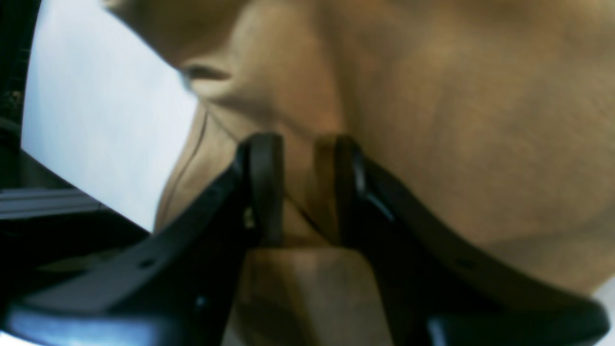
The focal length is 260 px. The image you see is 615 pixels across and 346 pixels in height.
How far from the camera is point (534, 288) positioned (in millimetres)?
48

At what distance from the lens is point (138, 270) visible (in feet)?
0.179

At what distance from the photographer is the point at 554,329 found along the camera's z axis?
1.57 inches

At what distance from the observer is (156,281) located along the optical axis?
0.173 feet

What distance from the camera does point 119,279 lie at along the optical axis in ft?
0.170

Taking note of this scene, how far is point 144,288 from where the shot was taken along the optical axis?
1.98 inches

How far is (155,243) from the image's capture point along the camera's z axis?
64mm

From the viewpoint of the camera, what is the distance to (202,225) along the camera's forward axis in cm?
7.0
